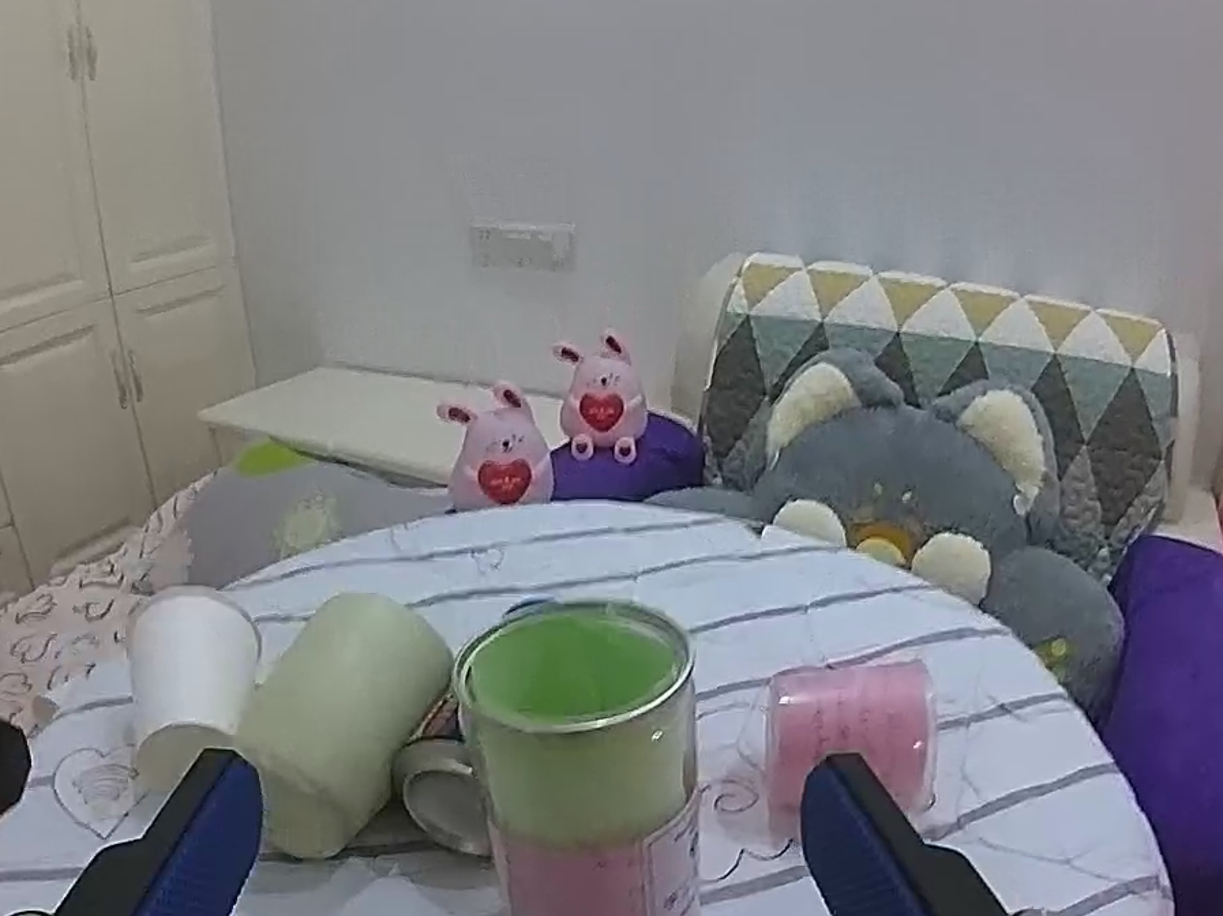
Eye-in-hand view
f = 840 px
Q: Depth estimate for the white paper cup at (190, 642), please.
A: 37.2 cm.
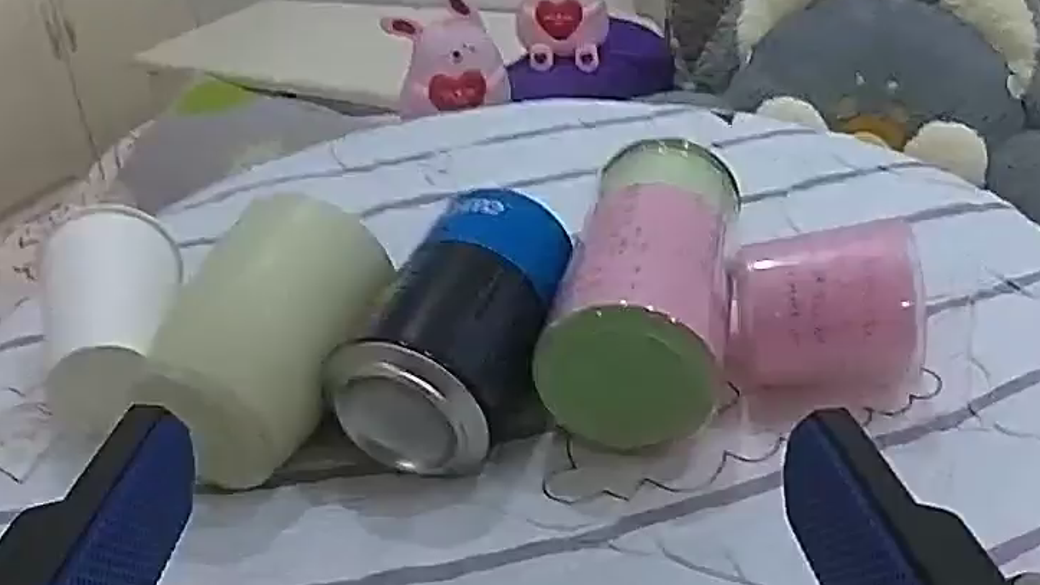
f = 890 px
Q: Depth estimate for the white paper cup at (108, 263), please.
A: 35.5 cm.
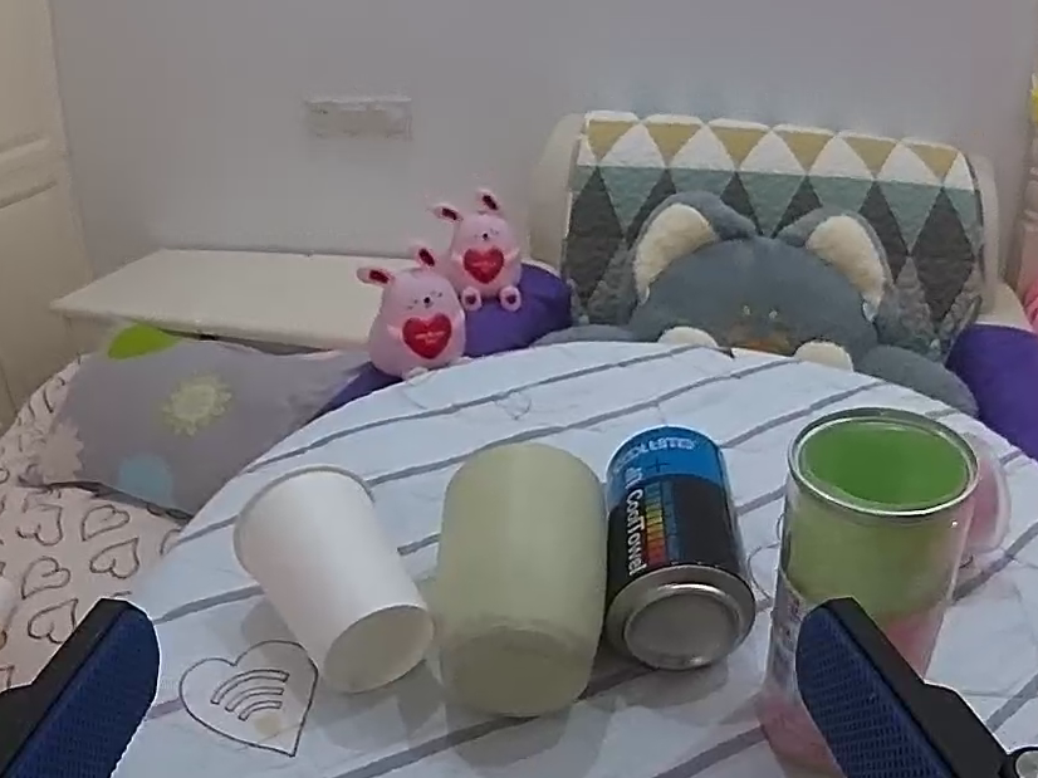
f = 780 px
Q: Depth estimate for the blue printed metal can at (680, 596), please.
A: 29.7 cm.
